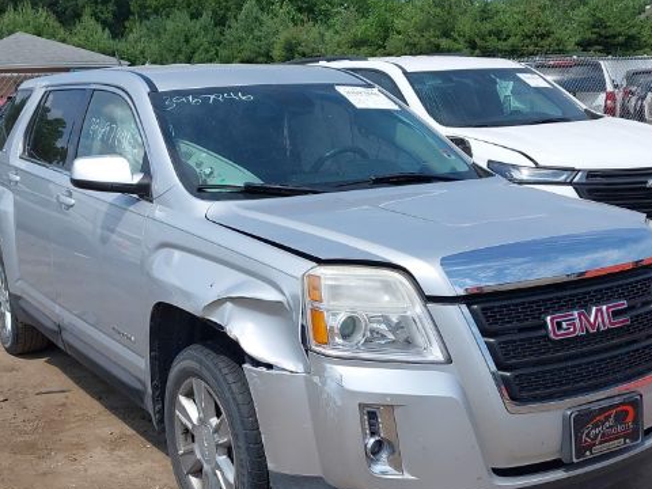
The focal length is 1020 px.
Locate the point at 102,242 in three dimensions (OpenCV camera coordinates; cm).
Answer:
(-107, -1, 484)

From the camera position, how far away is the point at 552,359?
11.6 feet

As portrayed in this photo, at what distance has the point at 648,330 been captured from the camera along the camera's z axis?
152 inches

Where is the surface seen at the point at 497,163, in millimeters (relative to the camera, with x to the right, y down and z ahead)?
(1313, -616, 7870)

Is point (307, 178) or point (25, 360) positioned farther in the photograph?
point (25, 360)

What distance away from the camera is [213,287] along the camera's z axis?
3.87 m

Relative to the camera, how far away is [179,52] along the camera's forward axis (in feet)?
183

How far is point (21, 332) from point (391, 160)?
3.16 m

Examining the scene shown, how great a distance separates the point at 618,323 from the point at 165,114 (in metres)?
2.26

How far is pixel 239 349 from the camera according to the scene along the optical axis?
3.87 metres

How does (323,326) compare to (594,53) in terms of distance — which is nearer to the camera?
(323,326)

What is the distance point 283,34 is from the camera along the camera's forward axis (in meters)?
48.8

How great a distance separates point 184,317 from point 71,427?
5.46ft

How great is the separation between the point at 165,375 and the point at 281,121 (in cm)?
134

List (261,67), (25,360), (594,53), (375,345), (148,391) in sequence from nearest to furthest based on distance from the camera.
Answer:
(375,345), (148,391), (261,67), (25,360), (594,53)

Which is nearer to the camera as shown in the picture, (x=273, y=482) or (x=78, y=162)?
(x=273, y=482)

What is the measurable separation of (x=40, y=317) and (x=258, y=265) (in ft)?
8.58

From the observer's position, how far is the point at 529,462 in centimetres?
349

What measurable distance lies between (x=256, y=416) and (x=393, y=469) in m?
0.57

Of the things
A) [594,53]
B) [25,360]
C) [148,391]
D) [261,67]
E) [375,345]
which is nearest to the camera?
[375,345]

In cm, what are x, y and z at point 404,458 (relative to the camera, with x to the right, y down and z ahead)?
(26, 71, 337)

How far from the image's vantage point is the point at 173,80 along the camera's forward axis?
5051 mm

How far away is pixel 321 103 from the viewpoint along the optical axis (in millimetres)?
5075
